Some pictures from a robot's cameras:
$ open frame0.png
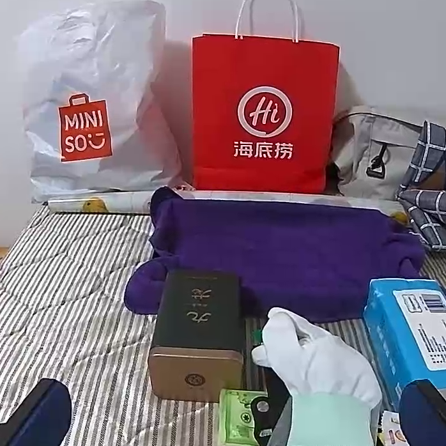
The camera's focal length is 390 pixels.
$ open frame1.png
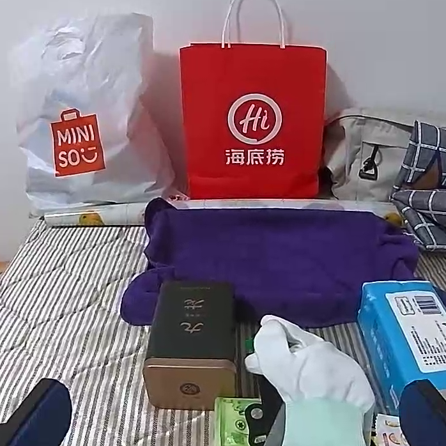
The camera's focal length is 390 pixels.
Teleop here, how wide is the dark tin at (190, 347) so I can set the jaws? 8.0 centimetres
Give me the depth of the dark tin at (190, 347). 33.8 centimetres
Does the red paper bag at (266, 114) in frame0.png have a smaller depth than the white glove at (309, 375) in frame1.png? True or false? False
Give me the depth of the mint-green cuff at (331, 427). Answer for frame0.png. 28.6 centimetres
